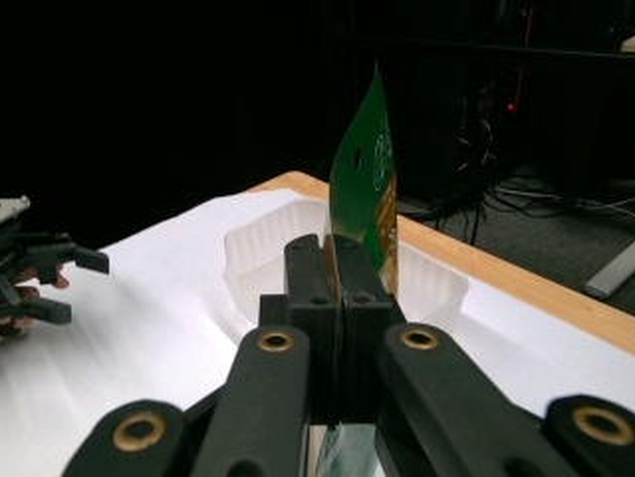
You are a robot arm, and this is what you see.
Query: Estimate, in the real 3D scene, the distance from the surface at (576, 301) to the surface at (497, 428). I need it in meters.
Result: 0.525 m
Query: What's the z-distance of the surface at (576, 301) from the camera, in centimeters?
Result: 50.3 cm
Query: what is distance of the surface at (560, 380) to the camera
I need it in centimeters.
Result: 39.8 cm
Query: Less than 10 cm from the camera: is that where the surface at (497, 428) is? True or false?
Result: true
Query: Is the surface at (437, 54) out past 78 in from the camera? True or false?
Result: false
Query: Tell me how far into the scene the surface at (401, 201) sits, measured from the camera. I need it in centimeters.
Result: 202.6 cm
